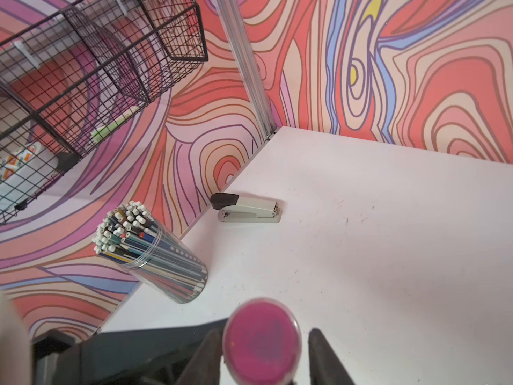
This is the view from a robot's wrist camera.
1. If a point cloud filter discards everything beyond a cutoff distance, which of the pink paint jar or the grey stapler could survive while the other is cut?
The pink paint jar
2. Which sideways direction, left or right, would bring the gripper nearer to the grey stapler as the camera sees it?
Left
3. If someone said the pink paint jar is nearer the camera than the grey stapler, would they be wrong or right?
Right
4. Suppose the grey stapler is slid to the left in the camera's view while the gripper stays still. Relative to the gripper, is the grey stapler moving away from it or toward it?
Away from it
